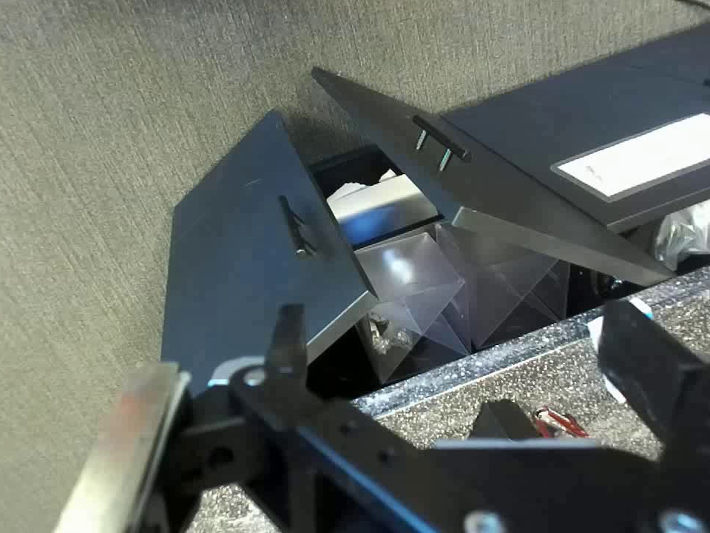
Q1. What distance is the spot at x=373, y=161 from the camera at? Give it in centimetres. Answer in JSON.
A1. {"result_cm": 121.2}

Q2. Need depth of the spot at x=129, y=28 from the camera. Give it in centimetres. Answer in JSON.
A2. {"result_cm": 107.0}

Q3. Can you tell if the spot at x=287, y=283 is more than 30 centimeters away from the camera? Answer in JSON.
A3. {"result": true}

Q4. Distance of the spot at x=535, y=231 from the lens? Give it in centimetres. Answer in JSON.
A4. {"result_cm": 52.8}

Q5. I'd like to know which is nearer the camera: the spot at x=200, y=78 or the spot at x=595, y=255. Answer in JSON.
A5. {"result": "spot at x=595, y=255"}

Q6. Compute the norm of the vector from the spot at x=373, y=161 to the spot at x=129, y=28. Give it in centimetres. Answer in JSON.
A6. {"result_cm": 55.4}

